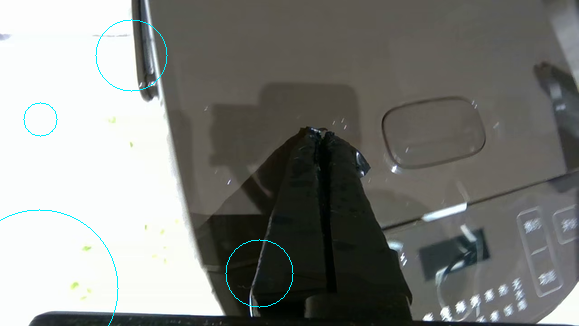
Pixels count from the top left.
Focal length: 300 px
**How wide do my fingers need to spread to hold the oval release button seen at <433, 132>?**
0.039 m

